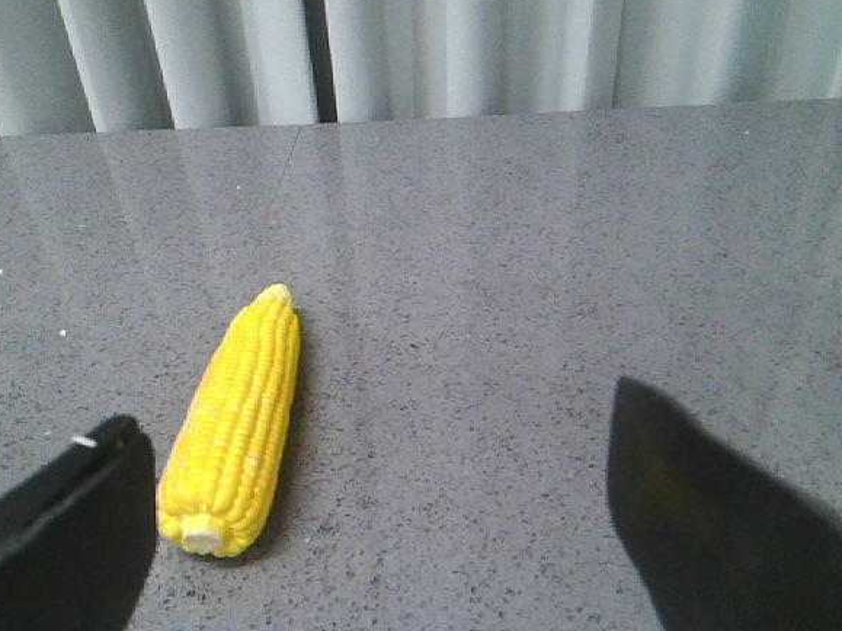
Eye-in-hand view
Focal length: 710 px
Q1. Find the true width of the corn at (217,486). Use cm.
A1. 4.7cm

